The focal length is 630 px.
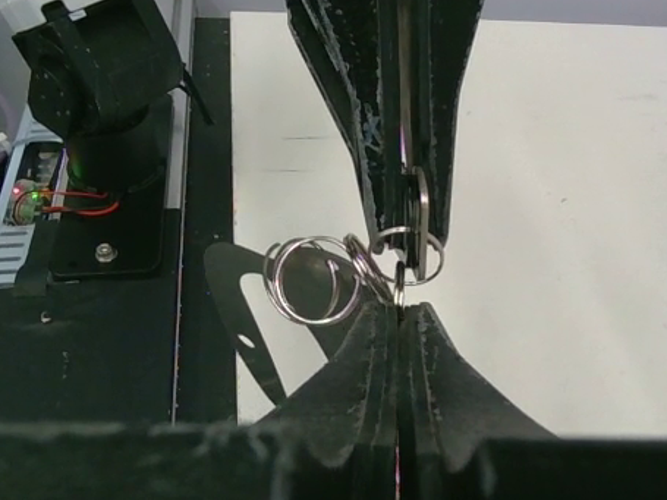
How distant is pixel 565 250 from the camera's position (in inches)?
19.08

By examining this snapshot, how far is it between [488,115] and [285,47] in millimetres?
217

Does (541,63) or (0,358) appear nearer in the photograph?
(0,358)

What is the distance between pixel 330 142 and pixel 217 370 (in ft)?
0.76

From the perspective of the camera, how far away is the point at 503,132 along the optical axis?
1.890 feet

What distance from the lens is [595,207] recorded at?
519 mm

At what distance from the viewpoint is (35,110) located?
431 mm

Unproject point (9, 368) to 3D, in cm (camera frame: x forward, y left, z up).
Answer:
(39.7, 19.0, -7.0)

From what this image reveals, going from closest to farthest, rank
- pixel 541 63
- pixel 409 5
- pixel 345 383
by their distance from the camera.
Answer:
pixel 345 383 → pixel 409 5 → pixel 541 63

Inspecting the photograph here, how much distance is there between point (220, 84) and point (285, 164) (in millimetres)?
129

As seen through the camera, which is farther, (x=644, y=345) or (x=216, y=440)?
(x=644, y=345)

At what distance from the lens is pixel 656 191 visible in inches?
21.13

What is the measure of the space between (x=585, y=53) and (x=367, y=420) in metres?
0.70

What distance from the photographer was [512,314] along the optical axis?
44.1 centimetres

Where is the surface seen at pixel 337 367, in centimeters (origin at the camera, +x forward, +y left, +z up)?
(10.2, -0.1, -1.9)

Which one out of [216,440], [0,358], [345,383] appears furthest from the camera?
[0,358]

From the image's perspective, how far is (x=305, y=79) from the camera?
61.1cm

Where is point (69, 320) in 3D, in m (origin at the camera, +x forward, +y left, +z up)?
(0.421, 0.165, -0.044)

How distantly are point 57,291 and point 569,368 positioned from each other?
0.34 m

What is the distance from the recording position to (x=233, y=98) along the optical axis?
1.921 feet

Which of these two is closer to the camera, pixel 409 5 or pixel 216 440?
pixel 216 440

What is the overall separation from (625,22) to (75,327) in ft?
2.44

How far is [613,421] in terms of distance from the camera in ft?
1.28
